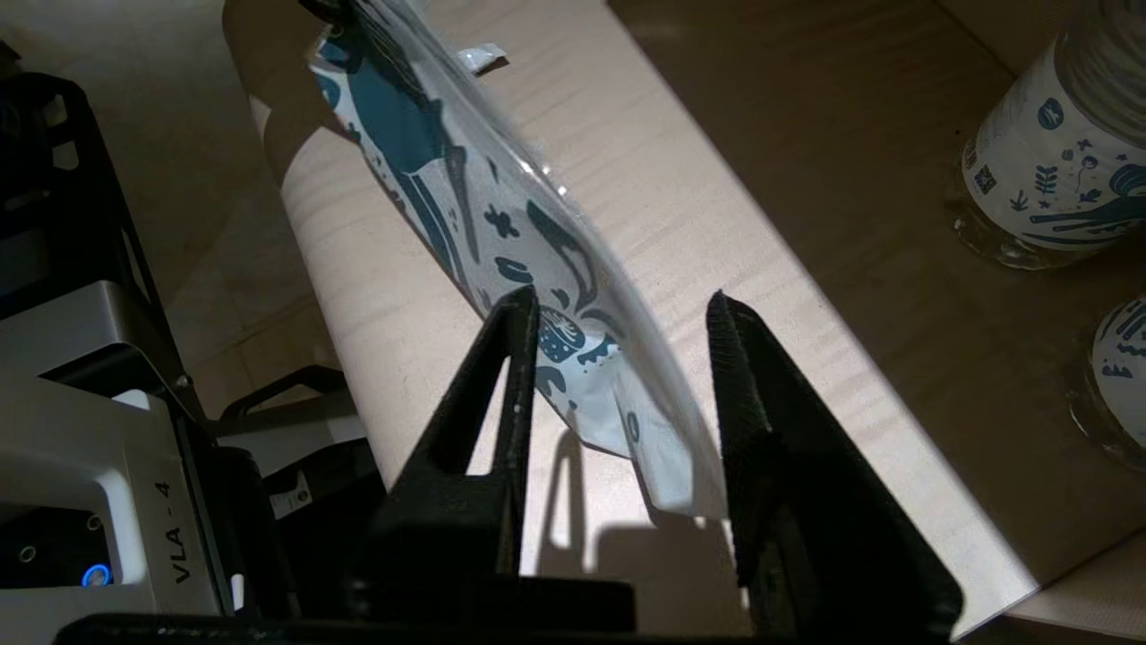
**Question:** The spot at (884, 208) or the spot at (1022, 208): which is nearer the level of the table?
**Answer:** spot at (884, 208)

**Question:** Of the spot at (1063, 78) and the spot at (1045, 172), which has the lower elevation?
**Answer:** spot at (1045, 172)

